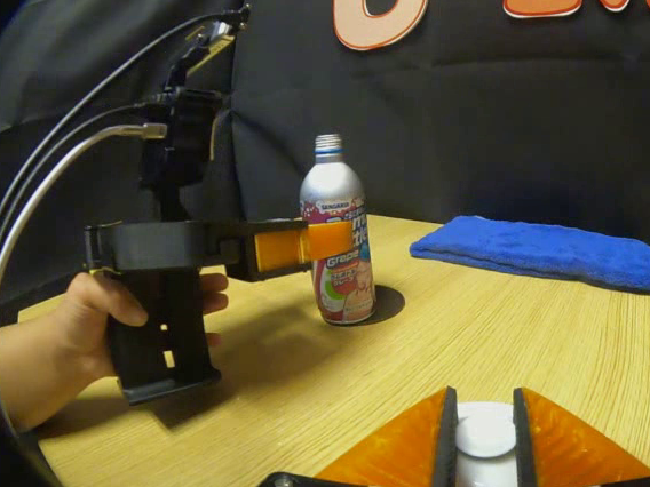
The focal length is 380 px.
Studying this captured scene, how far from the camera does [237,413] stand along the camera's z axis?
26.5cm

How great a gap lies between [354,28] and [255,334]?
63.4 centimetres

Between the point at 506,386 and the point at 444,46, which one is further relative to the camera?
the point at 444,46

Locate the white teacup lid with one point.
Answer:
(488, 471)

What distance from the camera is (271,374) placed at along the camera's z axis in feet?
1.021

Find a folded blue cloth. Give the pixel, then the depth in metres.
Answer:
[541, 253], 0.407 metres

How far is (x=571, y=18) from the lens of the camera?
0.317 meters

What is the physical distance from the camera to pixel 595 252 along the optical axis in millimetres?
377

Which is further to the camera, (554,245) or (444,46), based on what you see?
(444,46)

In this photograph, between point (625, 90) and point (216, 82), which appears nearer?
point (625, 90)

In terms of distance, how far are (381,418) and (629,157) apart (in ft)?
1.525

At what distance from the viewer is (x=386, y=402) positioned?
248 mm

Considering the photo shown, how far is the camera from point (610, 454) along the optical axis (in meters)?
0.067

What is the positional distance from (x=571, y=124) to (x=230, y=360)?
53.4 centimetres

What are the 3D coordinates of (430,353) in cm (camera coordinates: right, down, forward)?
(8.6, 11.0, 29.6)

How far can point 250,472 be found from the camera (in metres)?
0.201

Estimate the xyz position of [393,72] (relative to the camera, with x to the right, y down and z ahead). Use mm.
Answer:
(96, -346, 585)

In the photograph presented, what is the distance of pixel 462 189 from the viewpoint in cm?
57.9

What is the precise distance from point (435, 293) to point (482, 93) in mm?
351
